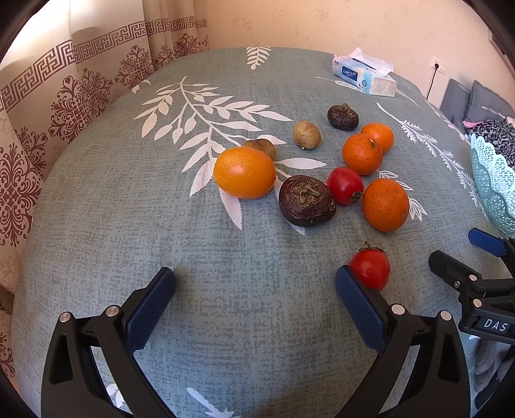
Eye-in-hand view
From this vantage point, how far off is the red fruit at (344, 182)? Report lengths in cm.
It's roughly 13.1cm from the lens.
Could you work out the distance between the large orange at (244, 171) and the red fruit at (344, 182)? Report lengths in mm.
roughly 71mm
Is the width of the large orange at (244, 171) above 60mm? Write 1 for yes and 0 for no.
0
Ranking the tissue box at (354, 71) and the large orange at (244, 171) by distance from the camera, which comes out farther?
It would be the tissue box.
